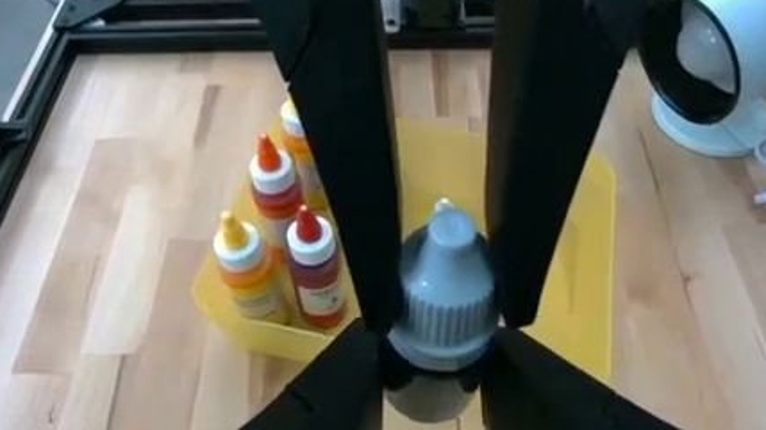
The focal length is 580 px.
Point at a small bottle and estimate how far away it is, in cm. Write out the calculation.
Location: (247, 273)
Edge pixels: (223, 281), (270, 260)
Apparent span = √((270 − 223)² + (281 − 260)²) = 51 px
Real span ≈ 3.1 cm
Depth = focal length × real span / apparent span = 580 × 3.1 / 51 = 35.3 cm
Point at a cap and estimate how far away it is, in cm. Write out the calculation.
Location: (270, 165)
Edge pixels: (255, 155), (288, 188)
Apparent span = √((288 − 255)² + (188 − 155)²) = 47 px
Real span ≈ 2.9 cm
Depth = focal length × real span / apparent span = 580 × 2.9 / 47 = 35.8 cm
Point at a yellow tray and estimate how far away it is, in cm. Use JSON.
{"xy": [441, 148], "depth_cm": 46.0}
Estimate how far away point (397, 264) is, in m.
0.078
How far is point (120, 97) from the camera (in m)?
0.547
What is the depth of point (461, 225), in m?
0.076
